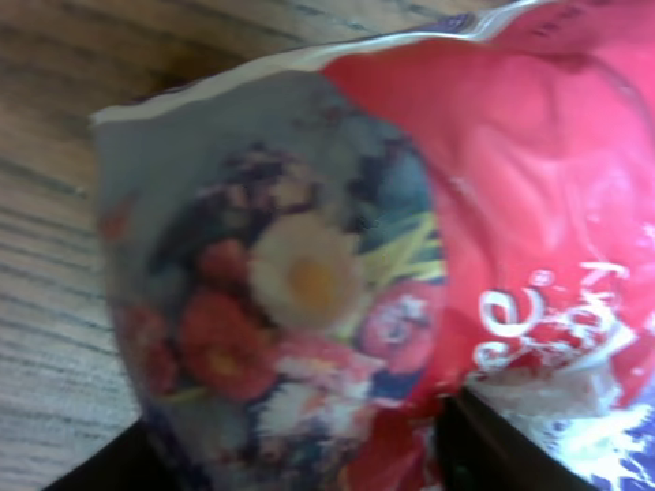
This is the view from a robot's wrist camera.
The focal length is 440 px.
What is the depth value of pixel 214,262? Roughly 0.062 m.
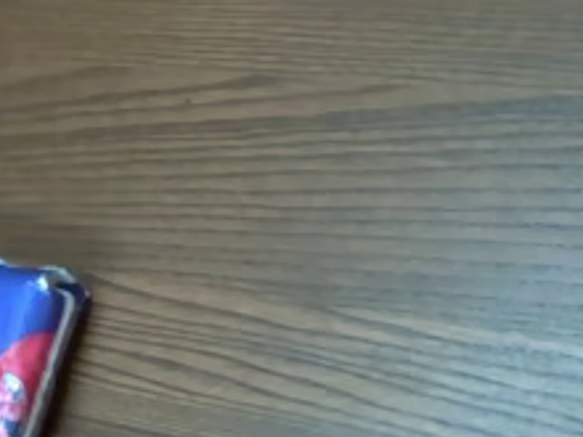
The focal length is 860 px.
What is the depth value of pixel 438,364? Roughly 0.399 m.
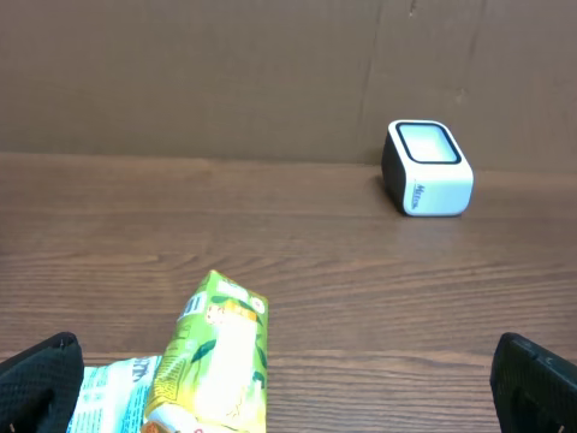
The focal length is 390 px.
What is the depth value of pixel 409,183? Roughly 0.479 m.
